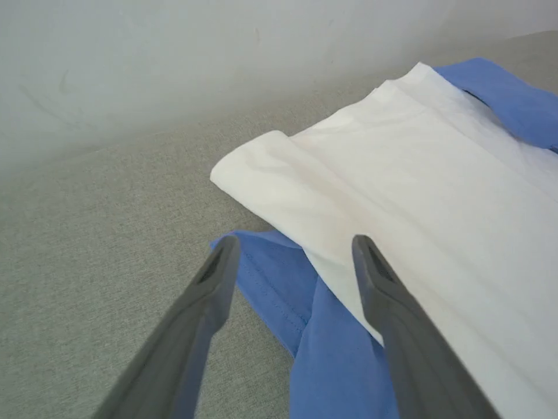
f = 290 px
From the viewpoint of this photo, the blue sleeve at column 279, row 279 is 20.1 centimetres away.
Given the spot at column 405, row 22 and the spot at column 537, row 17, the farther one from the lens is the spot at column 537, row 17.
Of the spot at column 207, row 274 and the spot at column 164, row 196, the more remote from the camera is the spot at column 164, row 196.
